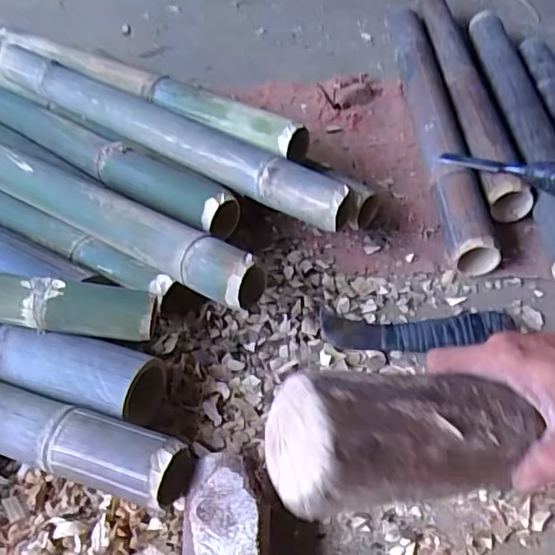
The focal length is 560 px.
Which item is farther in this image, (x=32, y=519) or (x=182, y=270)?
(x=182, y=270)

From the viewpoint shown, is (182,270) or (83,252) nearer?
(182,270)

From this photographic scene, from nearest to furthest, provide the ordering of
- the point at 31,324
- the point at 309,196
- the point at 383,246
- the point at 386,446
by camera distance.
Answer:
the point at 386,446, the point at 31,324, the point at 309,196, the point at 383,246

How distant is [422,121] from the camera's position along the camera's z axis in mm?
816

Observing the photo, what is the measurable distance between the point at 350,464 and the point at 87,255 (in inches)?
19.12

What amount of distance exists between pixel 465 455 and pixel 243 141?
0.52m

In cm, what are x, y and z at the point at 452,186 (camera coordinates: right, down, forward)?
(21.4, -11.0, 68.8)

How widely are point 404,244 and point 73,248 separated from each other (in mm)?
409

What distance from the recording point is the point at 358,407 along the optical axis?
282 millimetres

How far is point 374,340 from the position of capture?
606mm

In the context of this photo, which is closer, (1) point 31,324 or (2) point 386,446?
(2) point 386,446

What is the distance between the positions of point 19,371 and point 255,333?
24.5 cm

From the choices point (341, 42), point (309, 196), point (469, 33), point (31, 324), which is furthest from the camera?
point (341, 42)

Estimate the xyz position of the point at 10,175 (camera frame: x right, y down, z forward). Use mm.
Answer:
(-343, -130, 717)

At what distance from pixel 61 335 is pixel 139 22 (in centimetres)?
96.3

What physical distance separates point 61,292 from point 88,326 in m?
0.04

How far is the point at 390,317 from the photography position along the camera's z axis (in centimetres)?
64.2

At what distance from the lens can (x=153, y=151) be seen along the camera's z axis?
77.4 cm

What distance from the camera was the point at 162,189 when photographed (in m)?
0.69

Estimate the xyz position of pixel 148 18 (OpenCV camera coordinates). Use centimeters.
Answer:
(-29.2, -58.5, 128.1)

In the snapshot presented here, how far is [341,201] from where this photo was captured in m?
0.62

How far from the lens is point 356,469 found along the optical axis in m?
0.27

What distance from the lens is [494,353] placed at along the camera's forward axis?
0.34m
